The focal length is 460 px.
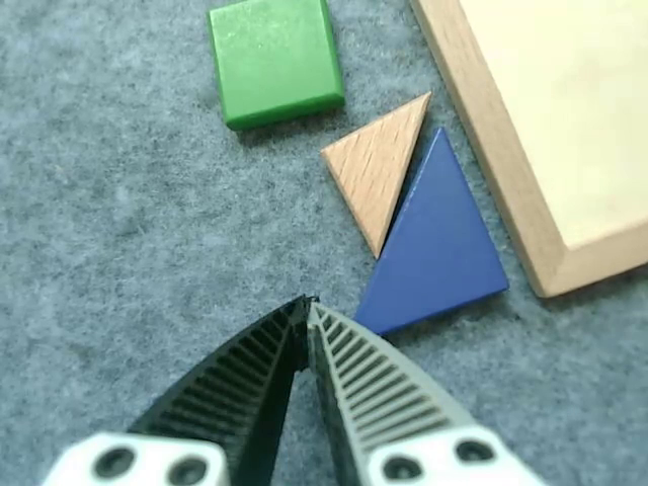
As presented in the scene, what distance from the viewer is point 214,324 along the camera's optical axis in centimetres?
13.6

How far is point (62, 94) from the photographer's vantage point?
0.475ft

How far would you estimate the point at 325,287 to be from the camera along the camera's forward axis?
5.22 inches

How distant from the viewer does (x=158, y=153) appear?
0.140m

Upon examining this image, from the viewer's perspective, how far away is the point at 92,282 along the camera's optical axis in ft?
0.460

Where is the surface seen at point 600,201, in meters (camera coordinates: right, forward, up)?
(0.073, 0.121, 0.011)

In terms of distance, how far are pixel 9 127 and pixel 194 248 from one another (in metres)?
0.073

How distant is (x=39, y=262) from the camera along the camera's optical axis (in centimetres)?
14.2

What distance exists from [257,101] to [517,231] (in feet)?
0.259

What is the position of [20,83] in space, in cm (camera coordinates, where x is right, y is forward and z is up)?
(-9.7, 14.7, 5.2)

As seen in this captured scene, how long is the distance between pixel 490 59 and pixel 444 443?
4.00 inches

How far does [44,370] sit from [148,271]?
0.044 m

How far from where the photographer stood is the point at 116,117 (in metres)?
0.142

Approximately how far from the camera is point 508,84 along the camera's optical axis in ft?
0.413

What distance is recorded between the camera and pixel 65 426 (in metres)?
0.138

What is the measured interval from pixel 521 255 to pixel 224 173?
8.8 centimetres

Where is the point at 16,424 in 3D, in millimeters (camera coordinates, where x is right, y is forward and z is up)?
(-94, 140, -56)

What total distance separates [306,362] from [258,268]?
0.032 metres
